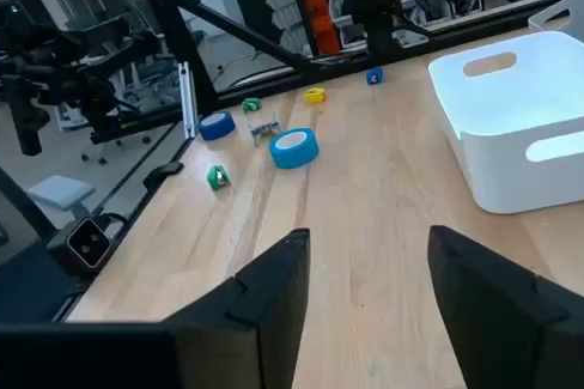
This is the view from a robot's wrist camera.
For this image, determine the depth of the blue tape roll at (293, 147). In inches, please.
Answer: Approximately 16.3 in
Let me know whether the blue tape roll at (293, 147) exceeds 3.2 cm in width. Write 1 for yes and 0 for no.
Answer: 1
